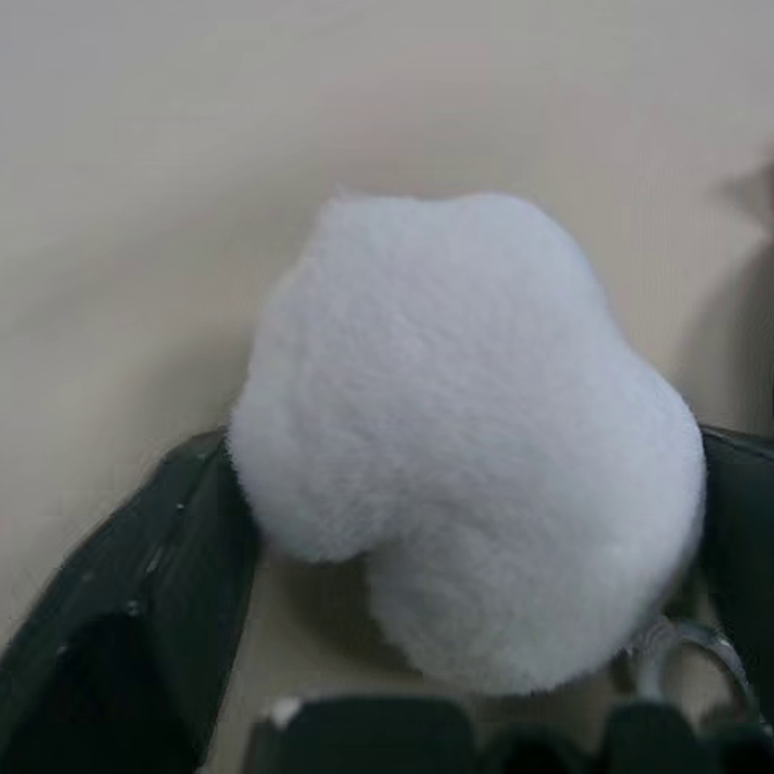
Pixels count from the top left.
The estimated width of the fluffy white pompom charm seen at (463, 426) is 0.061 m.
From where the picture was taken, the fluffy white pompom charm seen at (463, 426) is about 0.069 m away.
